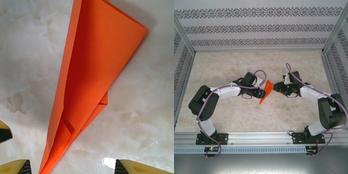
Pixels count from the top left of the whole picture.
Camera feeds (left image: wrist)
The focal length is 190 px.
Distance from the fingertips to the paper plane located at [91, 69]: 8.5 cm.
